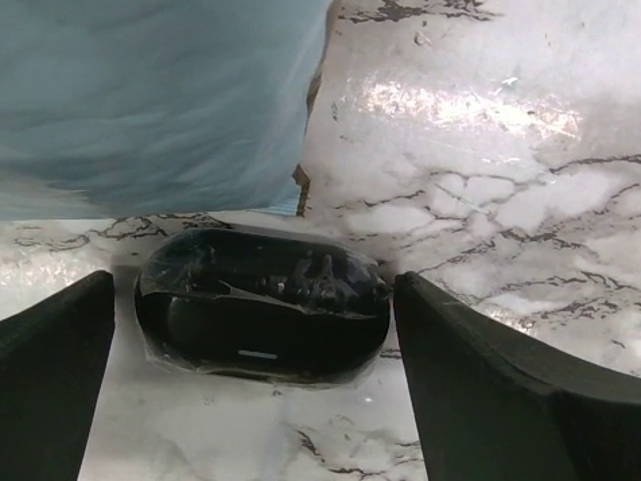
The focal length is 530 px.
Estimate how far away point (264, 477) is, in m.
0.167
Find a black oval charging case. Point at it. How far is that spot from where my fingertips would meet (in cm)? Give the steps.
Where the fingertips would meet: pixel (254, 284), depth ≈ 14.9 cm
Black oval charging case: pixel (275, 309), depth ≈ 13.0 cm
Ahead = object depth − fingertip depth = 13.0 − 14.9 = -1.9 cm
Right of the fingertips ≈ 0.6 cm
Down from the fingertips ≈ 0.4 cm
Total distance = √(ahead² + right² + down²) = √((-1.9)² + 0.6² + 0.4²) = 2.0 cm
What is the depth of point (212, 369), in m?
0.135
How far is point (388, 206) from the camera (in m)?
0.150
